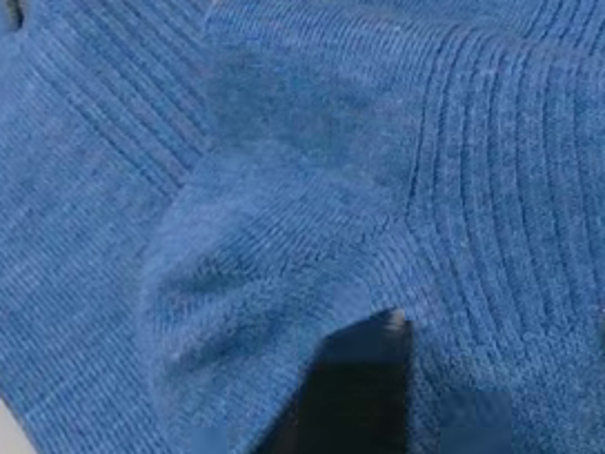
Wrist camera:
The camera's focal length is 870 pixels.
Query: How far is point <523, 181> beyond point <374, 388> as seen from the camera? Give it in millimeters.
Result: 35 millimetres
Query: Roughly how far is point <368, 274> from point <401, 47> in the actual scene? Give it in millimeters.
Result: 33 millimetres
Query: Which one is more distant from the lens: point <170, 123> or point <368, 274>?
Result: Point <170, 123>
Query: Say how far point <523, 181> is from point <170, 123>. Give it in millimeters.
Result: 73 millimetres
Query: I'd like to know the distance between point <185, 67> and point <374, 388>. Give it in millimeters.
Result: 103 millimetres
